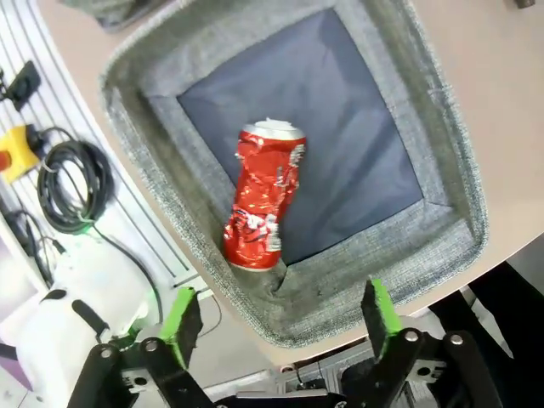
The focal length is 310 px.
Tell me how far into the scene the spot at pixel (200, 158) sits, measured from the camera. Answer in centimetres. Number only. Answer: 27.9
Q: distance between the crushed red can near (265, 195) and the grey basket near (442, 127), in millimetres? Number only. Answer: 155
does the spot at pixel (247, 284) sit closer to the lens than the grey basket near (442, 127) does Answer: no
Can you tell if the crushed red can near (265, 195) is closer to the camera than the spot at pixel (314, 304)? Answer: yes
